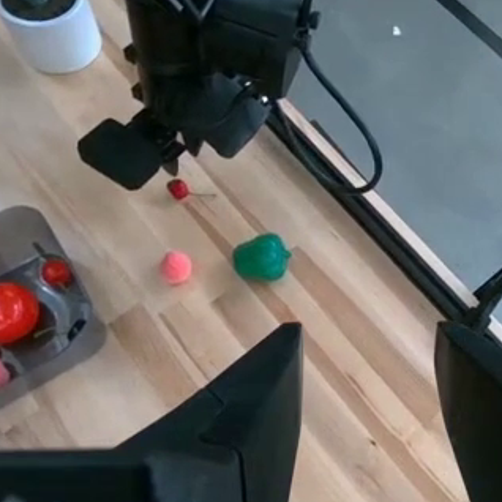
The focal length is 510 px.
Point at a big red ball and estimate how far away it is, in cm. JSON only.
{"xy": [7, 307], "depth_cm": 45.9}
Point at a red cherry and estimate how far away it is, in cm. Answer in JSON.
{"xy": [56, 270], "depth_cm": 50.0}
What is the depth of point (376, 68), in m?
1.849
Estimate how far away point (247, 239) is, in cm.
56.2
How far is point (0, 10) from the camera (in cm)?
55.3
